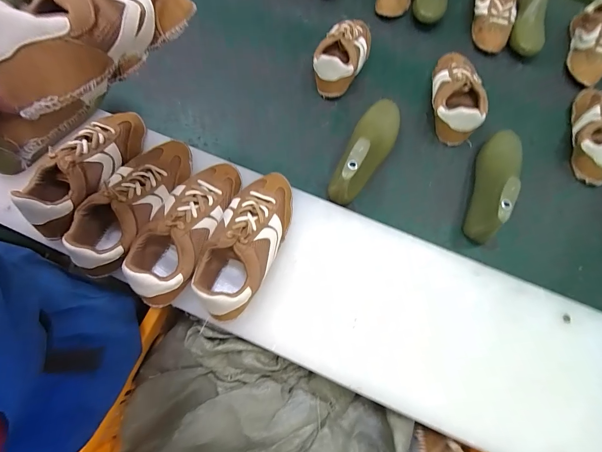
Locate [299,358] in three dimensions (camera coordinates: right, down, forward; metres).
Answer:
(-0.002, 0.182, 0.409)

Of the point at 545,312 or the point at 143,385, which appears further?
the point at 143,385

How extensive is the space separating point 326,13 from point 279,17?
0.12 meters

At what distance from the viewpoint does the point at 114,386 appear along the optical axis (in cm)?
41.3

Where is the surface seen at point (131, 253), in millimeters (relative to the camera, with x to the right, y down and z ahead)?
(-229, 38, 406)

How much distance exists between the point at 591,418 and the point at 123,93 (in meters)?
0.95

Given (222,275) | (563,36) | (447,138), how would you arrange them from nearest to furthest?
(222,275) < (447,138) < (563,36)

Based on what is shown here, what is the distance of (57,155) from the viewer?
0.42 m

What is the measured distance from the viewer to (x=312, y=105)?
638mm

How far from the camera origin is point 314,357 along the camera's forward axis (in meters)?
0.41

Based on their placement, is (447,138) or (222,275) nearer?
(222,275)

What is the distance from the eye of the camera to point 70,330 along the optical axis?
33.8 centimetres

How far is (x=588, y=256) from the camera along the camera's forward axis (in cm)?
53.4

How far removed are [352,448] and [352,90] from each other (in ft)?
2.16

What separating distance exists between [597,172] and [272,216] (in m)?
0.63

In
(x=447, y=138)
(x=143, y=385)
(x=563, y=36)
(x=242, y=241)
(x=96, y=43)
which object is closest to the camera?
(x=96, y=43)

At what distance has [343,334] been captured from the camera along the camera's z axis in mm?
421

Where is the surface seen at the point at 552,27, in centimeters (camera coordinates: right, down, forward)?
(60.1, -47.3, 71.5)

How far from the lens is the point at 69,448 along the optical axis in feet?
1.12

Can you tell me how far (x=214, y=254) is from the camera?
405 mm

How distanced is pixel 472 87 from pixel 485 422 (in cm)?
58.3

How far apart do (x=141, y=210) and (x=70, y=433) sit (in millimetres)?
271

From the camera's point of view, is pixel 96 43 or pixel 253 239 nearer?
pixel 96 43
